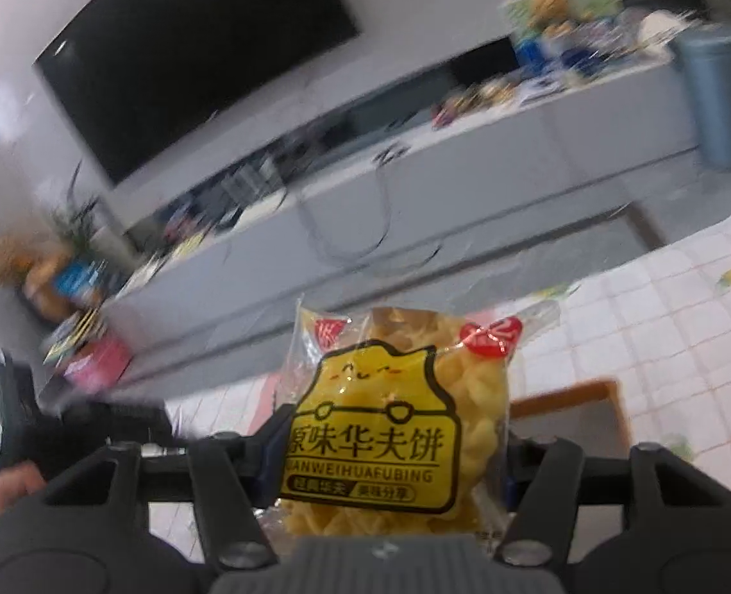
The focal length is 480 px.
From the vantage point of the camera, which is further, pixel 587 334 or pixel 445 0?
pixel 445 0

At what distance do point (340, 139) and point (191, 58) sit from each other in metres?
0.62

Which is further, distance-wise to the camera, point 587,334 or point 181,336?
point 181,336

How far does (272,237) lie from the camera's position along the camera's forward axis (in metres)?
1.63

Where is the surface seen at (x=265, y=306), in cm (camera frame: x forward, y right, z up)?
(179.9, -37.9, -3.7)

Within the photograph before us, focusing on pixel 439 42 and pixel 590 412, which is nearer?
pixel 590 412

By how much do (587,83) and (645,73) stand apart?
0.612 feet

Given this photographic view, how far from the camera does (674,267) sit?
15.44 inches

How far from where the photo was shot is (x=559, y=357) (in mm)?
390

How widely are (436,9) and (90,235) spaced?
5.643 ft

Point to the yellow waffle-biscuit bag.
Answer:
(394, 416)

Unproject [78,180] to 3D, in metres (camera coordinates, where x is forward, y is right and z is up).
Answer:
(1.888, -1.331, 0.538)

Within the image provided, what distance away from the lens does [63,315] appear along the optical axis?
6.776 ft

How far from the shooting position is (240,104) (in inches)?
63.82

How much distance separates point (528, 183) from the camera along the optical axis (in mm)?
1387

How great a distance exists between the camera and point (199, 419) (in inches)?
23.72

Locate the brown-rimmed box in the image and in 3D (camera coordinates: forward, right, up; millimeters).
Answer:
(580, 423), at (229, 113, -66)

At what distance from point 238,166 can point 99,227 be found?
2.645 ft

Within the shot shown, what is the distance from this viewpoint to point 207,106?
154.0 cm
